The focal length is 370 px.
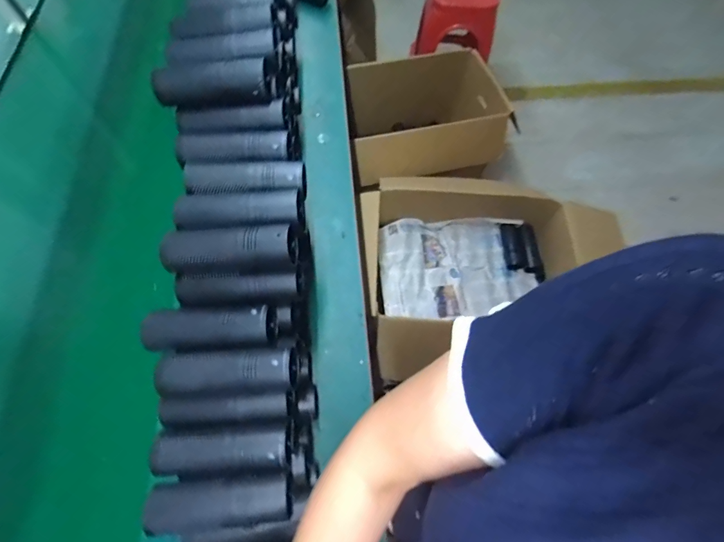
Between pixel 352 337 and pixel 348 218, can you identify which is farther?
pixel 348 218

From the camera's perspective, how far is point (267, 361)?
1.448 feet

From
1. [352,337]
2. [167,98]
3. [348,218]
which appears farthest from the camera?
[348,218]

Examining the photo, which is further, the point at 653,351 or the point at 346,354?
the point at 346,354

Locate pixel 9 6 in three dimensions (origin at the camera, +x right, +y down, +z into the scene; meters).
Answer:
(-0.967, -0.726, 1.016)

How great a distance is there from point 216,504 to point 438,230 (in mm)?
1084

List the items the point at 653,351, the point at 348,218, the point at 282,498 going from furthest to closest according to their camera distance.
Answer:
the point at 348,218 → the point at 282,498 → the point at 653,351

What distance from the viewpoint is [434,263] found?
50.01 inches

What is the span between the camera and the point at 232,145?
0.536m

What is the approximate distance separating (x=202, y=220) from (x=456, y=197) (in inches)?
36.25

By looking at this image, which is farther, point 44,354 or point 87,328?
point 87,328

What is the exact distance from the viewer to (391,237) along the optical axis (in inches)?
51.02

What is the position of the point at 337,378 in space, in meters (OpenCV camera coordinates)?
(-0.041, 0.182, 0.627)

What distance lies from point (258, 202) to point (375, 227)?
74.0cm

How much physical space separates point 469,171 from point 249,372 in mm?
1369

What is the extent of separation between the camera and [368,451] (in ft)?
0.979

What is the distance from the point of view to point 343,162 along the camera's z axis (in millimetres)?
836

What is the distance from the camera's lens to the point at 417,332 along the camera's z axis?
96.6cm

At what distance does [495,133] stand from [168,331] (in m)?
1.268

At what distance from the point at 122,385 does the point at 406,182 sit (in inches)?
38.17

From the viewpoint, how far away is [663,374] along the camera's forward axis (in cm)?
14.8

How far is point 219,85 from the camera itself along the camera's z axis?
54.1 cm

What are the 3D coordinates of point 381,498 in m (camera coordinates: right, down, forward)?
(0.016, 0.184, 0.299)
